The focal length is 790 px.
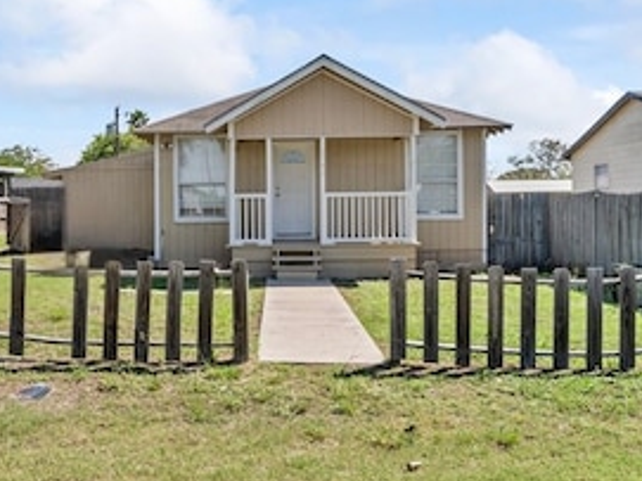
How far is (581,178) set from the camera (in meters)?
25.6

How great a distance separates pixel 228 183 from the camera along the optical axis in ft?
51.9

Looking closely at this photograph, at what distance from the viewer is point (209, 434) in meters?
5.22

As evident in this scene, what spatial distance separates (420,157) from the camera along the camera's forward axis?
16.8 meters

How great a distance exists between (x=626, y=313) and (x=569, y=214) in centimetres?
1069

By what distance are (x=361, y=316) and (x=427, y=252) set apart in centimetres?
668

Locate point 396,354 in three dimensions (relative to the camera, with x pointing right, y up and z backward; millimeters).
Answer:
(648, -1000, -7144)

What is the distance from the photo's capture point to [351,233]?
15860 millimetres

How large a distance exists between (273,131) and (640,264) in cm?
732

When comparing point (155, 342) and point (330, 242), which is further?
point (330, 242)

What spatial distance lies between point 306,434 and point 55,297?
22.9 ft

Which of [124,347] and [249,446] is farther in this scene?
[124,347]

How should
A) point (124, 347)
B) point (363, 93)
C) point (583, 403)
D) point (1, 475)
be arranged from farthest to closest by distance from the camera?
point (363, 93), point (124, 347), point (583, 403), point (1, 475)

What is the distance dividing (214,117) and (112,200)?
3323 mm

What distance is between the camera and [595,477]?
4.63 meters

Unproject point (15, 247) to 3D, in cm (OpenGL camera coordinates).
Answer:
(-845, -20, -2123)

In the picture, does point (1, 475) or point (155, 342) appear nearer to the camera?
point (1, 475)

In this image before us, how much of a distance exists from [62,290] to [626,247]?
1063cm

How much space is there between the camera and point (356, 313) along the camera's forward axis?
10443 millimetres

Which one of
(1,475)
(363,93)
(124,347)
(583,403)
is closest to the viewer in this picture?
(1,475)

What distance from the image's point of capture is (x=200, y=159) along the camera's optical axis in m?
16.4

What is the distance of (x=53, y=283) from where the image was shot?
42.2 ft

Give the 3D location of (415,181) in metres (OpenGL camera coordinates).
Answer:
(1.86, 1.20, -16.21)
